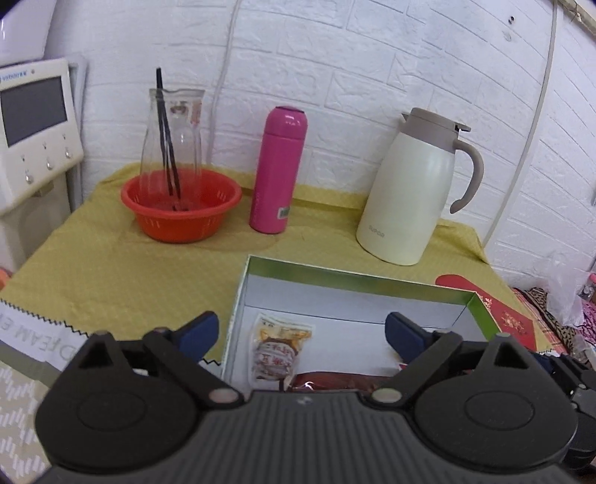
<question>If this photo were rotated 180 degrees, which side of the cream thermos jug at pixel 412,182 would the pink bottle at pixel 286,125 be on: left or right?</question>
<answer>right</answer>
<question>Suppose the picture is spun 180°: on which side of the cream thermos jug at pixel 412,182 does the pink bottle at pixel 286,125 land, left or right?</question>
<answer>right</answer>
